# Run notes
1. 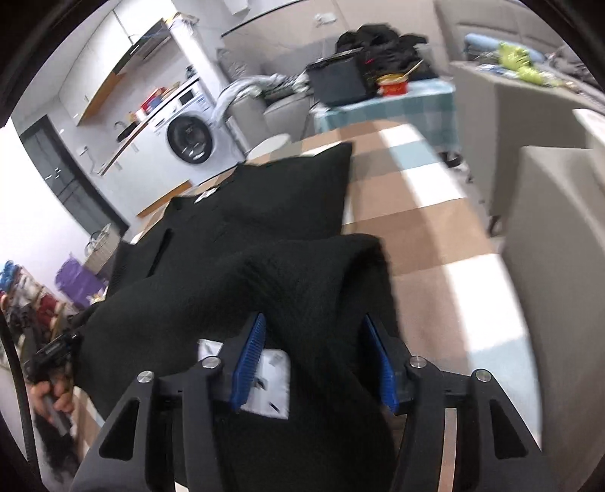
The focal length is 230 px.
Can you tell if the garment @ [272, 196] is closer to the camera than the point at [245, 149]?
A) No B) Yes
B
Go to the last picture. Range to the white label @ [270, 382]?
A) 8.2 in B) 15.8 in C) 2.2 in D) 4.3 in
D
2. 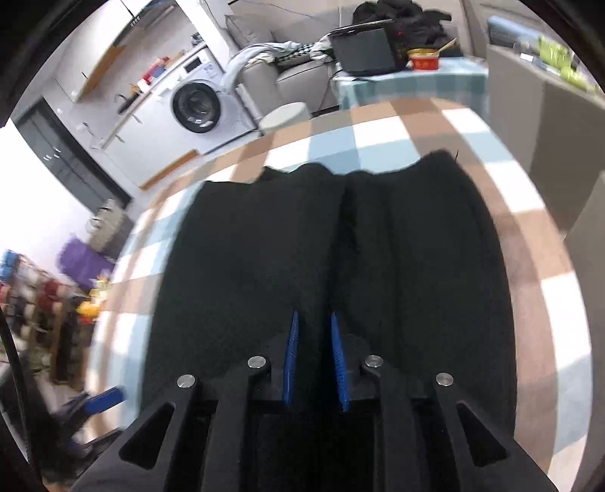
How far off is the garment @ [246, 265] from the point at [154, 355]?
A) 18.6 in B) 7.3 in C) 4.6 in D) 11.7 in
C
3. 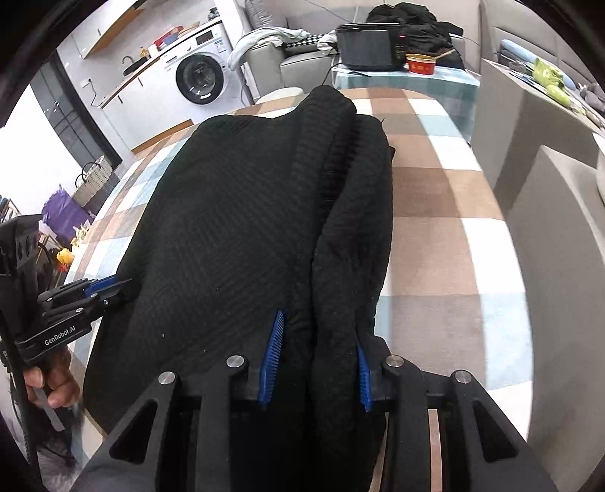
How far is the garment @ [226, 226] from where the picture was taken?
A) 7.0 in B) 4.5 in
A
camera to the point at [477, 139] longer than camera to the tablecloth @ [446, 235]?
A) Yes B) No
A
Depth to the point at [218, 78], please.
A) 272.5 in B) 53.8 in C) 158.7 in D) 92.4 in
B
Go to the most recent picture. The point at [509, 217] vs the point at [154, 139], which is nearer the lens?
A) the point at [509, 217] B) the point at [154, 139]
A
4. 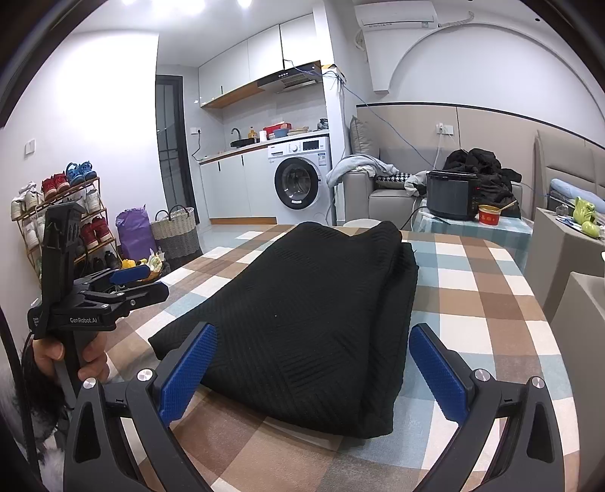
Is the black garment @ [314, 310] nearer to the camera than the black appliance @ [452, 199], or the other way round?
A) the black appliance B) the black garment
B
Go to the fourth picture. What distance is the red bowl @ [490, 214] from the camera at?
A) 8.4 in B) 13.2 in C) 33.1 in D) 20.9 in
C
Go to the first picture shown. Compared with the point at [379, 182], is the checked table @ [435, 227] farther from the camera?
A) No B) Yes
A
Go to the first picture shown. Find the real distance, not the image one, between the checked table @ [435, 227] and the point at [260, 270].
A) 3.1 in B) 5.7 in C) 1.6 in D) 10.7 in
B
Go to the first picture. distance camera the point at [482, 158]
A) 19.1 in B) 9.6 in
A
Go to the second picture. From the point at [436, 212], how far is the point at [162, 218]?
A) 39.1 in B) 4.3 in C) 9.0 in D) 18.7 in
D
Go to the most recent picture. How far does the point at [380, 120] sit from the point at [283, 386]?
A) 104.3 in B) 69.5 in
A
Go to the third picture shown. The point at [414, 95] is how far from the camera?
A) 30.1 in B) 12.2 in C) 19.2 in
B
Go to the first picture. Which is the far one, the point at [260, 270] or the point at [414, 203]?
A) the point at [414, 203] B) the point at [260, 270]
A
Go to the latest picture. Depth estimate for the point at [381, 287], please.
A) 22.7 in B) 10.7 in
B
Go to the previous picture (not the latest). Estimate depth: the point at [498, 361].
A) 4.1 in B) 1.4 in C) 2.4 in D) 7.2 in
A
